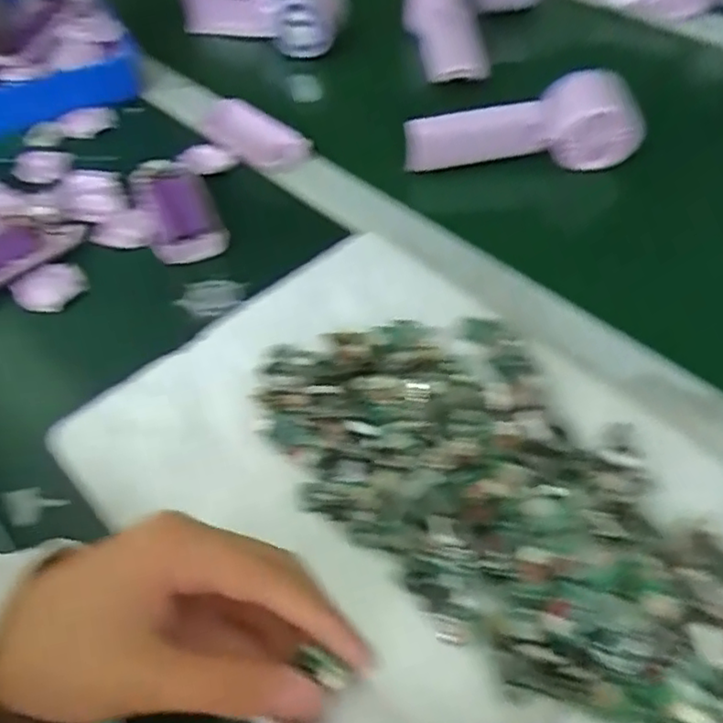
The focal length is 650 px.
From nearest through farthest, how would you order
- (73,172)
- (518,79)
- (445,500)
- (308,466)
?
(445,500), (308,466), (73,172), (518,79)

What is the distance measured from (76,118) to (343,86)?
0.884 ft

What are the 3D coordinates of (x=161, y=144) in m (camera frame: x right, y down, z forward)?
(-0.166, -0.180, 0.531)

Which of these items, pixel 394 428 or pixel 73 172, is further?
pixel 73 172

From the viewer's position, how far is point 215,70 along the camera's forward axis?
0.750 metres

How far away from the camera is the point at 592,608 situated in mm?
265

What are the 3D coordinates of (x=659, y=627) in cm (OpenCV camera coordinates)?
(11.6, 10.4, 25.8)

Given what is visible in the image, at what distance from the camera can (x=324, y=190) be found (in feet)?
1.678

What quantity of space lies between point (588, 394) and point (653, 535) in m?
0.099

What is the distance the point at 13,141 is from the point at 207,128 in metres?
0.163

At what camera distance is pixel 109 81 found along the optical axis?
1.823 feet

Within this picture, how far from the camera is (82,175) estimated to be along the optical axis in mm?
499

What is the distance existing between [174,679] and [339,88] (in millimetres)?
600

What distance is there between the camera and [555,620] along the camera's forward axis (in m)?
0.266

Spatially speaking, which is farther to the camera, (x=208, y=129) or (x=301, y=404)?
(x=208, y=129)

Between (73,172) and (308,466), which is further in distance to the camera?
(73,172)

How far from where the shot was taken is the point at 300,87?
661mm

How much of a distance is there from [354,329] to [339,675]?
0.693 ft

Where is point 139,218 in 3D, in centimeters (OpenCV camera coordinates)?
(-16.4, -10.6, 47.2)

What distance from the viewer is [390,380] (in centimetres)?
33.6

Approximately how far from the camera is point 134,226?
0.466 metres

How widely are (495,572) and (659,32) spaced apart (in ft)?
2.086

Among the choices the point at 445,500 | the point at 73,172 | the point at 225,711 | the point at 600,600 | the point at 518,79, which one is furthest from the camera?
the point at 518,79
